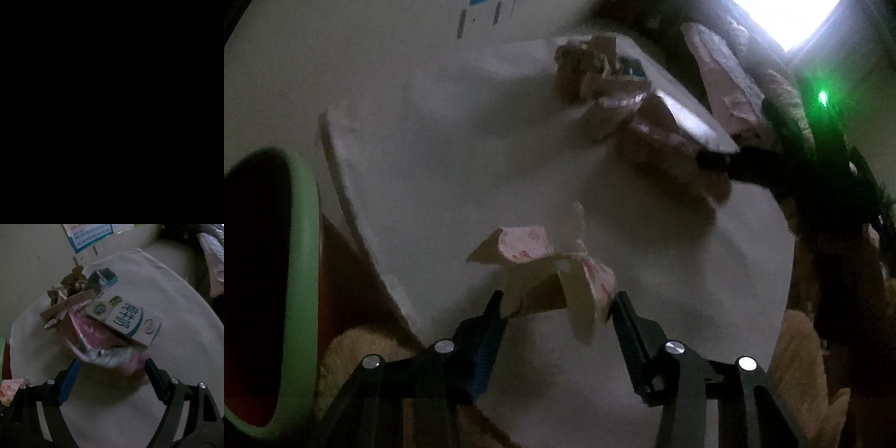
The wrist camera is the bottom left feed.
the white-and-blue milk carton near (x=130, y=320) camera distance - 14.2 cm
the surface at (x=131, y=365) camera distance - 11.9 cm
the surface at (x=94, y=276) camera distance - 19.5 cm
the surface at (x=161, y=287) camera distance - 19.6 cm
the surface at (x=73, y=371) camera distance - 9.1 cm
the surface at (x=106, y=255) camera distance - 64.0 cm
